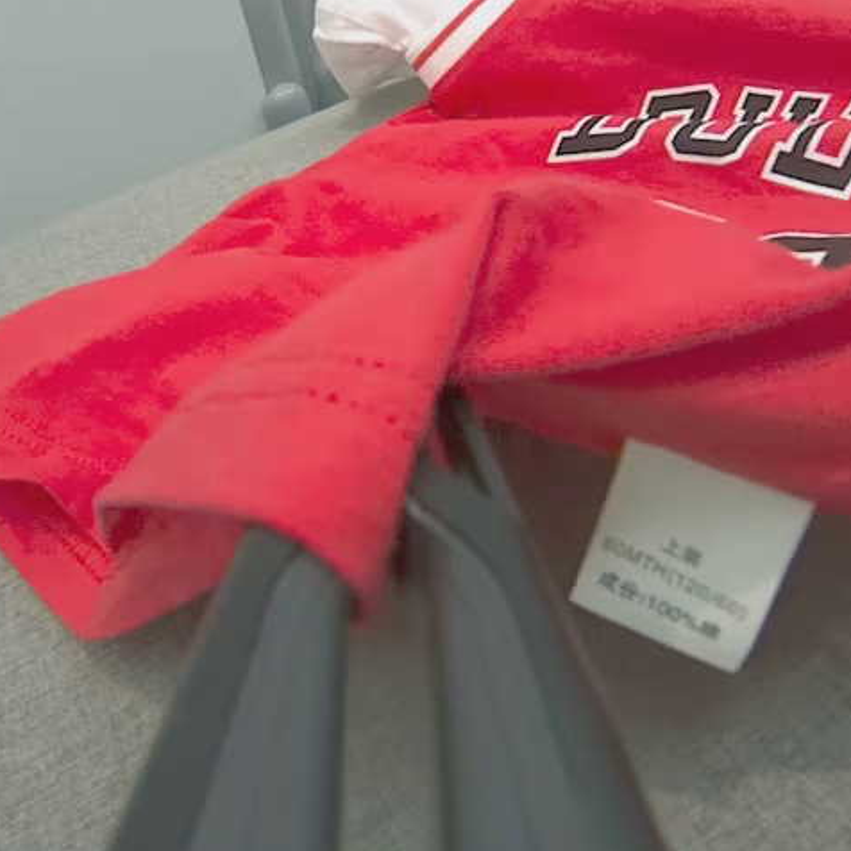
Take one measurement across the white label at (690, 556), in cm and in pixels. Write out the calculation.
True span ≈ 2.6 cm
Edge pixels: (659, 643), (720, 473)
Apparent span = √((720 - 659)² + (643 - 473)²) = 181 px
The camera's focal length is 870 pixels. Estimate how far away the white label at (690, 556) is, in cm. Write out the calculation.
Distance = focal length × true span / apparent span = 870 × 2.6 / 181 = 12.5 cm
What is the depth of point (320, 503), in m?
0.073
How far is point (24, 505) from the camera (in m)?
0.220
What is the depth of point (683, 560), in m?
0.124
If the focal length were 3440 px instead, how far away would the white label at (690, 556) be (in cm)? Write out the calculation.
Distance = focal length × true span / apparent span = 3440 × 2.6 / 181 = 49.4 cm
